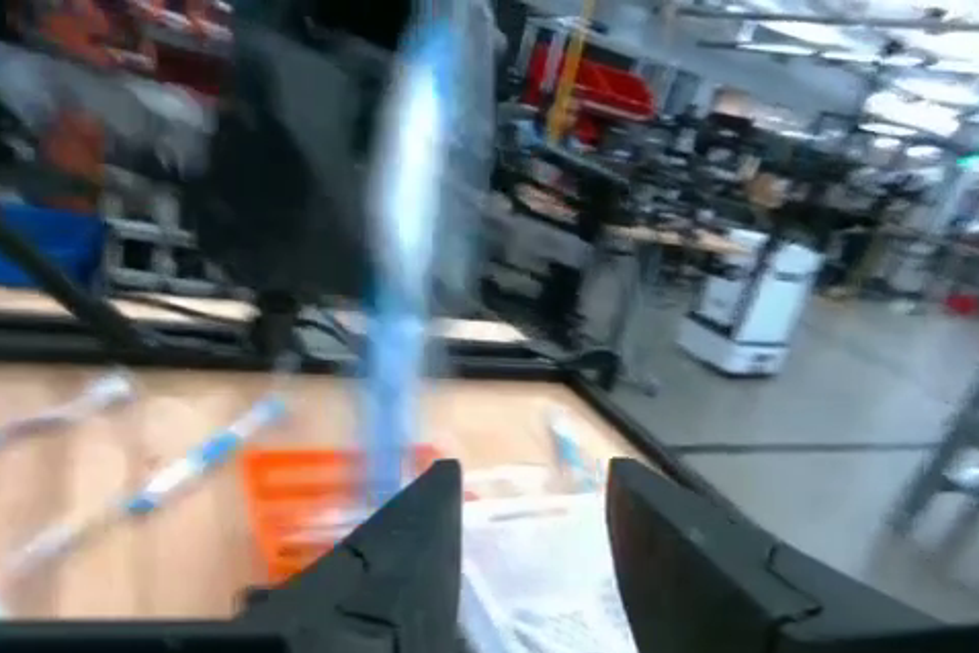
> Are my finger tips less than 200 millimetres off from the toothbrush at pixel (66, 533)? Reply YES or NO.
NO
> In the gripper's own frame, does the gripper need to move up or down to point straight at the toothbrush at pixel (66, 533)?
down
